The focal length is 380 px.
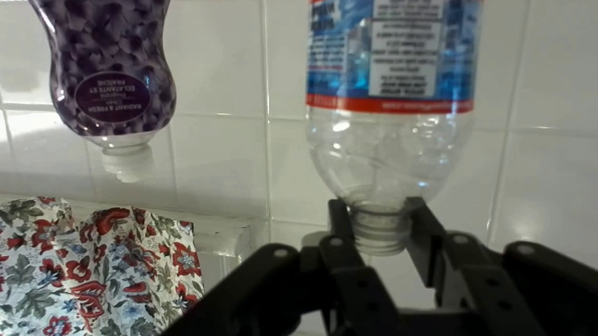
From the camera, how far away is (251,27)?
354mm

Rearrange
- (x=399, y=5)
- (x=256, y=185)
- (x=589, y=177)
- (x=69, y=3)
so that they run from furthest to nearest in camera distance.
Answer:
(x=256, y=185) → (x=589, y=177) → (x=69, y=3) → (x=399, y=5)

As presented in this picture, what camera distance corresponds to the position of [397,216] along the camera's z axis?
142 mm

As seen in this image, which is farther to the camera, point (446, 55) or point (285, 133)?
point (285, 133)

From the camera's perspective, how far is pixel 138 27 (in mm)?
215

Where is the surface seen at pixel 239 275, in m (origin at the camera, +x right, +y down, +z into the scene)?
(-0.017, 0.031, 0.108)

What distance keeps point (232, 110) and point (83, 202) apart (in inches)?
9.21

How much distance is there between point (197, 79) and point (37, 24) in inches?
7.48

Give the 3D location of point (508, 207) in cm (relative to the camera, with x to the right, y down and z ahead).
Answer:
(19.0, 3.6, 34.2)

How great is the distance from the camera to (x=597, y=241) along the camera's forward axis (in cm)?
33.2

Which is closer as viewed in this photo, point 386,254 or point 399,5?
point 399,5

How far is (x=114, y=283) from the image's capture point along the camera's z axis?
1.422ft

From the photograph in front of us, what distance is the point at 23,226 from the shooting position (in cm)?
42.4

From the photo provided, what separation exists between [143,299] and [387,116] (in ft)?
1.41

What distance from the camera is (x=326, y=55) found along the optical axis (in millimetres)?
122

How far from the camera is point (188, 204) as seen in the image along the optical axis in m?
0.43

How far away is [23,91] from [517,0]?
0.51m

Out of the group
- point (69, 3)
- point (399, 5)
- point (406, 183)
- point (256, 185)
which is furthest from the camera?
point (256, 185)

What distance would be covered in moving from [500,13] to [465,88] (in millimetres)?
224

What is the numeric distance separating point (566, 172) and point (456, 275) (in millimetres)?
282

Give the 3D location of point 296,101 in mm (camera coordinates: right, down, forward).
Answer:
(-2, -63, 364)

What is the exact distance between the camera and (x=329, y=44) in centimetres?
12.1

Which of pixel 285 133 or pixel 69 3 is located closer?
pixel 69 3
